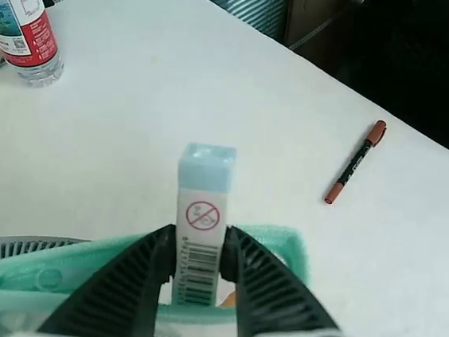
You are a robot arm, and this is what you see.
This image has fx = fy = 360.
Is it the soft mint-green zip pouch or the white paper sleeve that's farther from the camera? soft mint-green zip pouch
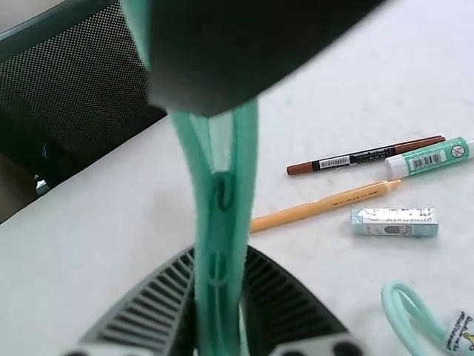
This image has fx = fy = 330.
Is it the brown pen or the eraser that's farther from the camera? brown pen
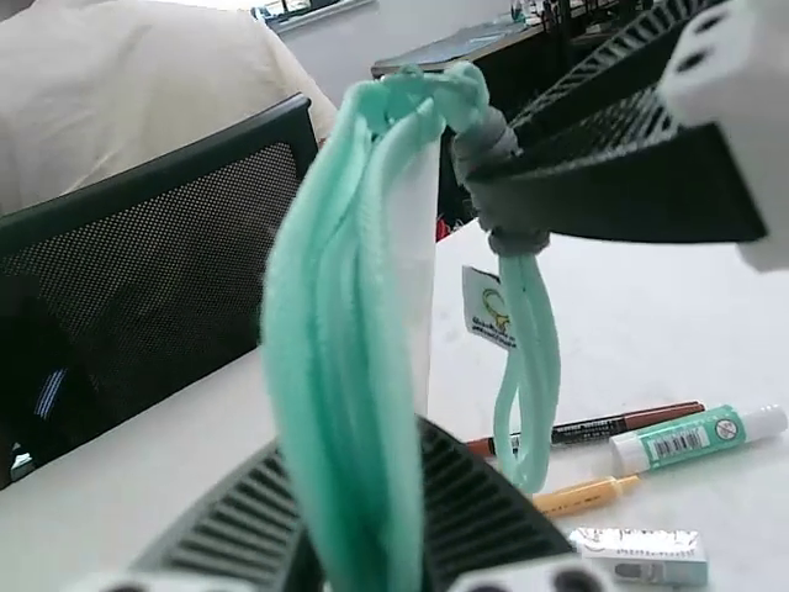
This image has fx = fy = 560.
Is it the green label or the eraser that's farther from the camera? green label
